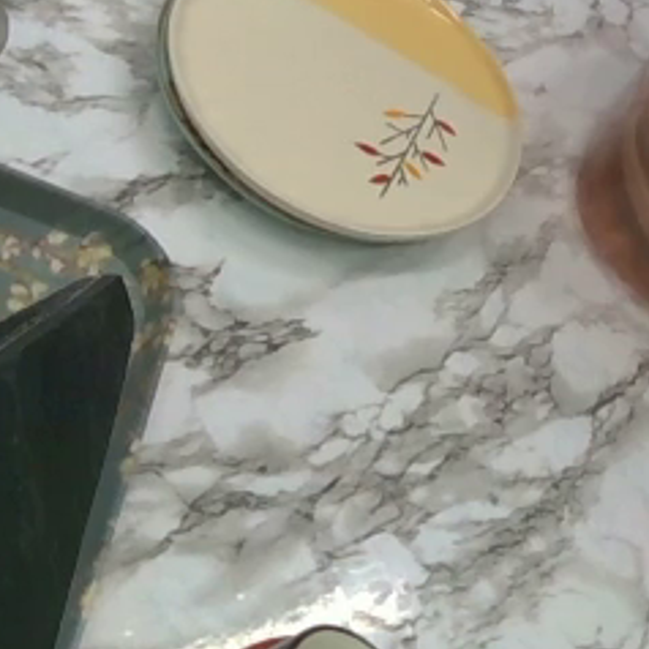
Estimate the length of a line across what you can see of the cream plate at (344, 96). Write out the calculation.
Actual size ≈ 20.6 cm
Edge pixels: (173, 7), (512, 177)
Apparent size = sqrt((512 - 173)^2 + (177 - 7)^2) = 379 px
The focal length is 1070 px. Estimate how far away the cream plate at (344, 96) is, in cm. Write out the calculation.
Distance from the camera = focal length * actual size / apparent size = 1070 * 20.6 / 379 = 58.2 cm
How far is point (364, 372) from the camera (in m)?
0.53
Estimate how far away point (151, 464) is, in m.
0.45
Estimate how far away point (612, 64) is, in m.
0.80
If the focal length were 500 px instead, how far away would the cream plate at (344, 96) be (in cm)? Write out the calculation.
Distance from the camera = focal length * actual size / apparent size = 500 * 20.6 / 379 = 27.2 cm
